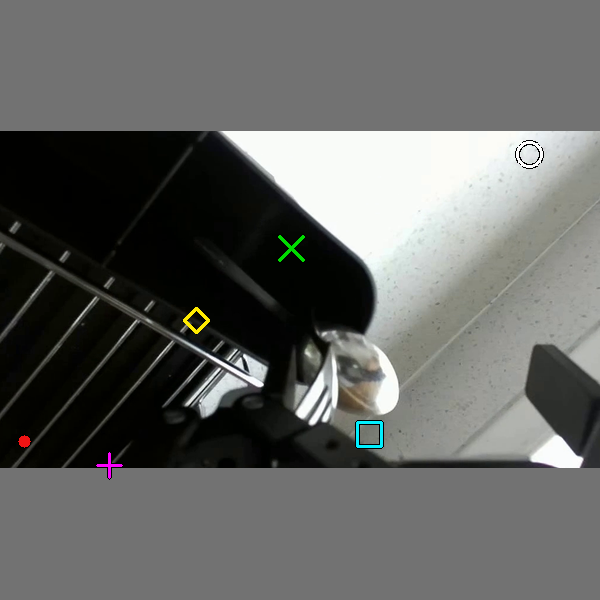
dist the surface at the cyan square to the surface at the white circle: 0.32 m
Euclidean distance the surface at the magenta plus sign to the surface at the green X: 0.24 m
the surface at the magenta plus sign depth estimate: 0.31 m
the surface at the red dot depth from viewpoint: 0.29 m
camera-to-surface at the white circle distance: 0.39 m
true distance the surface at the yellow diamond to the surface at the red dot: 0.20 m
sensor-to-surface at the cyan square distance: 0.46 m
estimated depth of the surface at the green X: 0.17 m
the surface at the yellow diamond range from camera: 0.16 m
